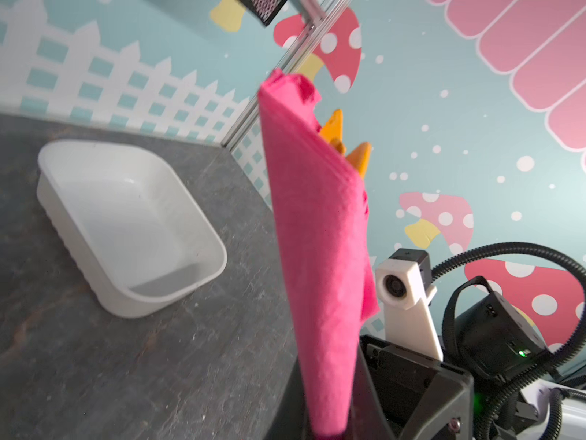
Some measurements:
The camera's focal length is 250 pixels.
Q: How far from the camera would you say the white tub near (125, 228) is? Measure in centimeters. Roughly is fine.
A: 38
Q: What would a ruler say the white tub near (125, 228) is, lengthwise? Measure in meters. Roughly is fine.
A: 0.25
